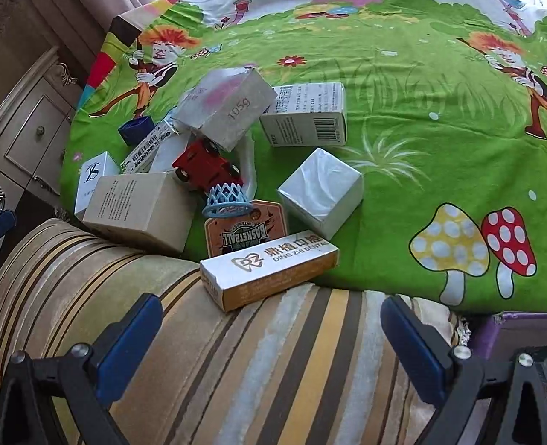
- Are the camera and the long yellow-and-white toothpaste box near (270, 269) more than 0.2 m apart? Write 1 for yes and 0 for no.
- 0
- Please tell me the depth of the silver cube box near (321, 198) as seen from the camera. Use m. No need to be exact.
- About 0.16 m.
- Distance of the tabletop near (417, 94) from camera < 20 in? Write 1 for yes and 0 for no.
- 1
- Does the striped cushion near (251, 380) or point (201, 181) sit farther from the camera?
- That's point (201, 181).
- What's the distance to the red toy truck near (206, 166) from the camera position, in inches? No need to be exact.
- The camera is 8 in from the red toy truck near (206, 166).
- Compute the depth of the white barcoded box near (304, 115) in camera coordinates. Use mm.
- It's 190 mm away.
